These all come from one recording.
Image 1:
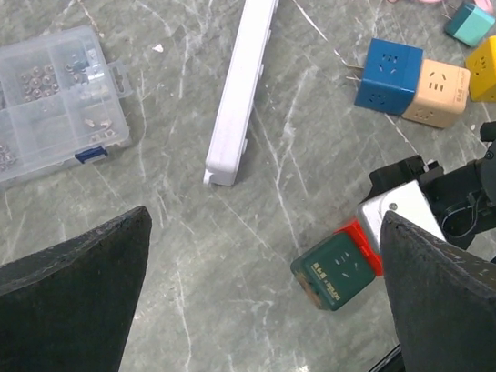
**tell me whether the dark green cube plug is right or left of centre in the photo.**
Right.

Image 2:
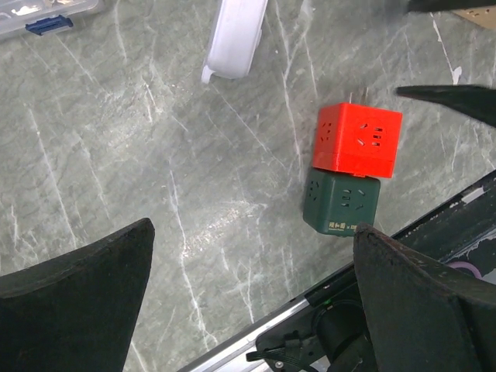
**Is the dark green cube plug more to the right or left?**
Right.

